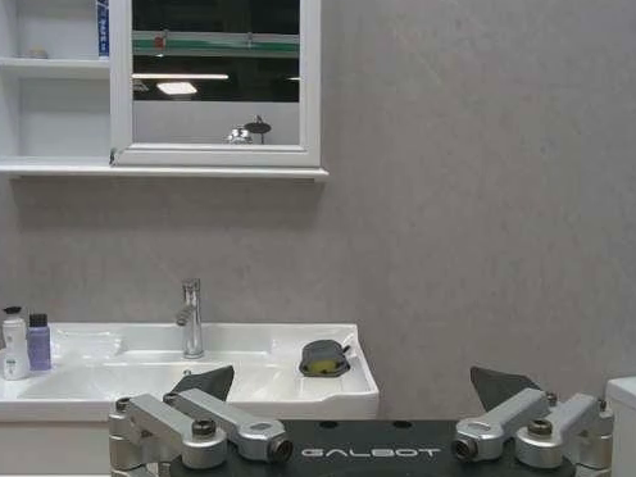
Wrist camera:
> Compare the depth of the surface at <9, 435> and the surface at <635, 246>; which is closer to the camera?
a. the surface at <9, 435> b. the surface at <635, 246>
a.
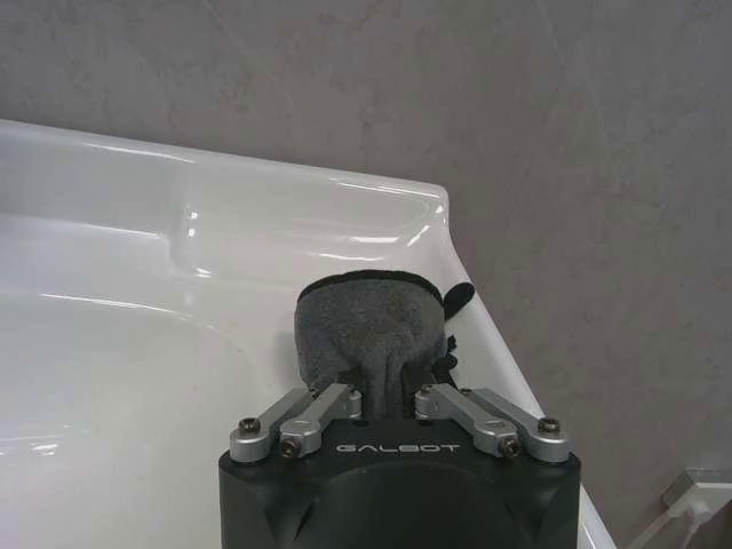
> Compare the depth of the surface at <561, 146> and the surface at <17, 181>; which is closer to the camera?
a. the surface at <17, 181> b. the surface at <561, 146>
a.
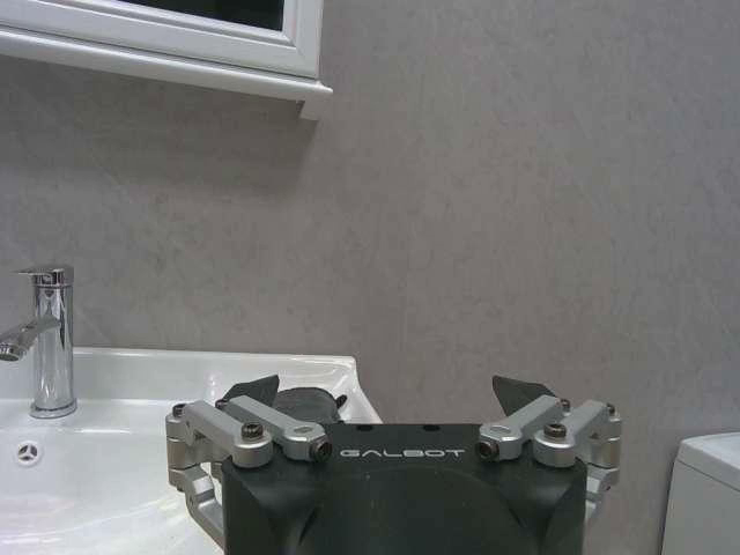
> Compare the depth of the surface at <653, 54> and the surface at <147, 164>; which is closer to the camera?
a. the surface at <653, 54> b. the surface at <147, 164>
b.
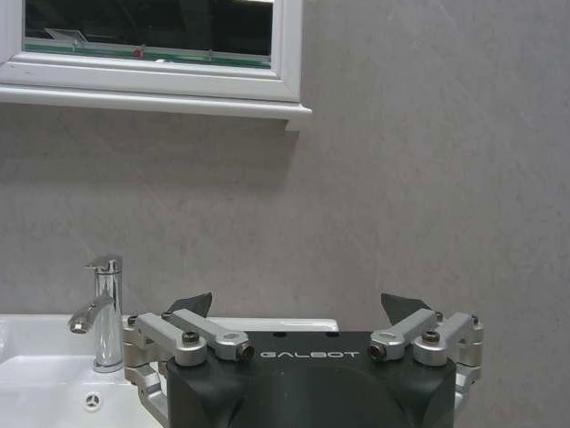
> Compare the depth of the surface at <358, 262> and the surface at <106, 292>; which is closer to the camera?
a. the surface at <358, 262> b. the surface at <106, 292>
b.
